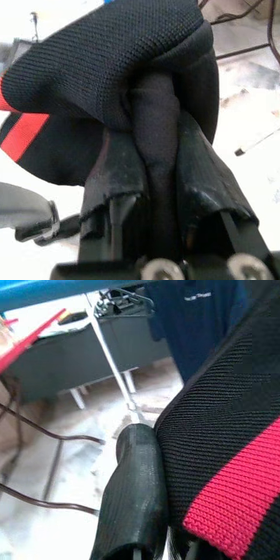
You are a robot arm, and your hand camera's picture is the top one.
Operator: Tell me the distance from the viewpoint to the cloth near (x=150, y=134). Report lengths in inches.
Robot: Approximately 2.5 inches.
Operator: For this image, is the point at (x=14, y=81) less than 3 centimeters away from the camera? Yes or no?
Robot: no
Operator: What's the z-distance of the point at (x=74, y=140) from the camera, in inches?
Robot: 4.7 inches from the camera.
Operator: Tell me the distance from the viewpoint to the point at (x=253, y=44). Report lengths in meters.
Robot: 1.315 meters from the camera.
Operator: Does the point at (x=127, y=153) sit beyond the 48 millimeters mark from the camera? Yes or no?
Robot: yes
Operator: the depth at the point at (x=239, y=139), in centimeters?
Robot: The depth is 99.2 centimeters.
